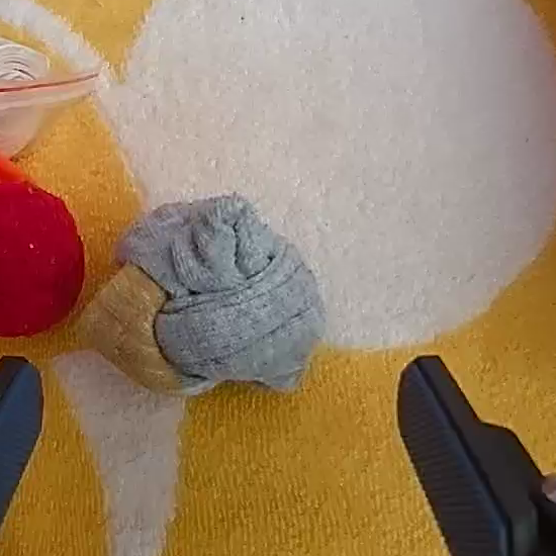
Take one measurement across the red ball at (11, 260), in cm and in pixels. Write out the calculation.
Physical size: about 4.1 cm
Opposite edges: (11, 182), (11, 337)
Size in the image = 337 - 182 = 155 px
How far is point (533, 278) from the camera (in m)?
0.146
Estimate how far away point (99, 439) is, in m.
0.156
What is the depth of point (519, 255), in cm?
14.9
